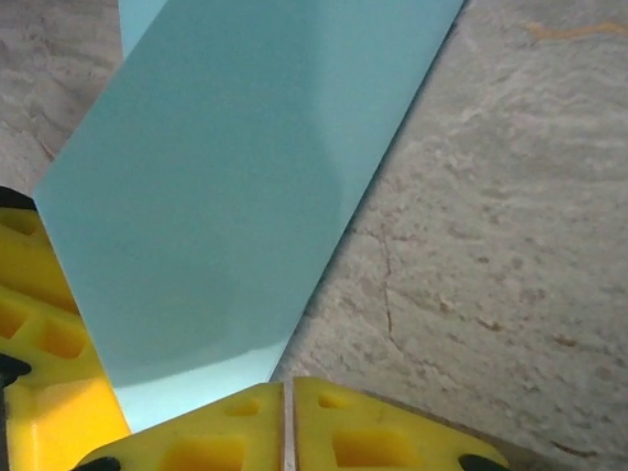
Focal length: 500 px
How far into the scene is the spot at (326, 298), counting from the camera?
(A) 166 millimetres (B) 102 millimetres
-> B
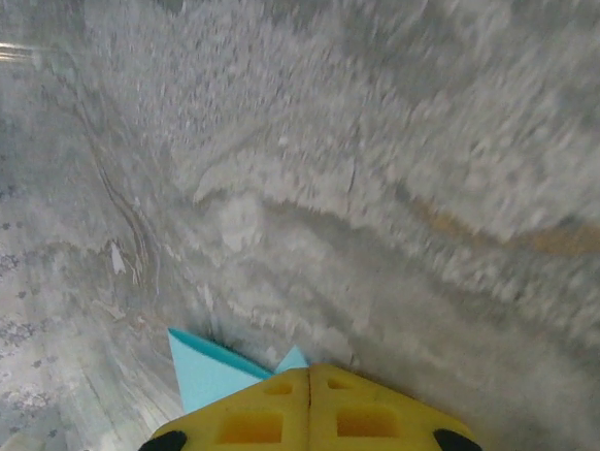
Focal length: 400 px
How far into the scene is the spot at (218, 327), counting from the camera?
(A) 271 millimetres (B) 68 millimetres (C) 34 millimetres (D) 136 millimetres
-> D
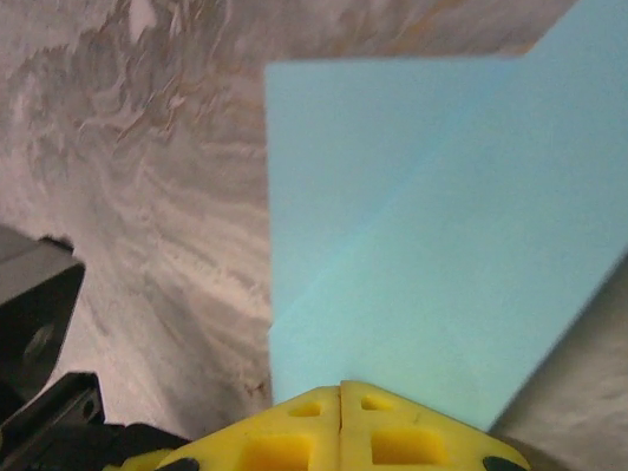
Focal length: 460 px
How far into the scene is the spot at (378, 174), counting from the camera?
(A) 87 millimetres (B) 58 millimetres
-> A
